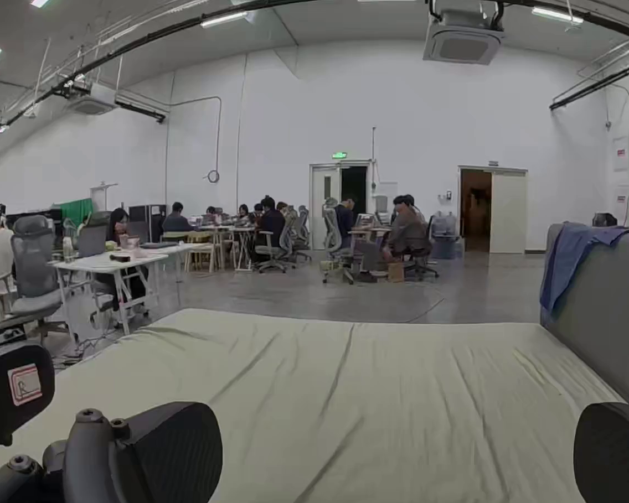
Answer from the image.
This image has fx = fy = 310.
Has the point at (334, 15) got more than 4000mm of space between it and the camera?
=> Yes.
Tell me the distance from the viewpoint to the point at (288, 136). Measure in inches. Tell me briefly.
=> From where the picture was taken, the point at (288, 136) is about 298.9in away.
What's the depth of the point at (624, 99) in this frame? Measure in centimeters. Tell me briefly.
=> Seen from the camera, the point at (624, 99) lies at a depth of 429.3cm.
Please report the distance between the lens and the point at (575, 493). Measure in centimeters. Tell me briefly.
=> From the viewpoint of this photo, the point at (575, 493) is 34.7cm away.
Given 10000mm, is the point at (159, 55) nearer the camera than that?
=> Yes.
